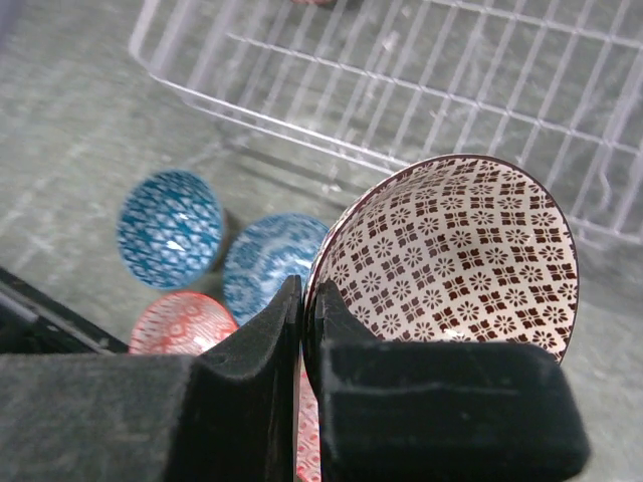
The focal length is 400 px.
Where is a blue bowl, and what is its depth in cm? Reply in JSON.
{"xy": [171, 230], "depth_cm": 42.8}
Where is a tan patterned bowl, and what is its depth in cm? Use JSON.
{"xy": [454, 251], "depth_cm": 18.3}
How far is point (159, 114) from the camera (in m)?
0.466
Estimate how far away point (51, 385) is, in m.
0.032
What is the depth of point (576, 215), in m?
0.358
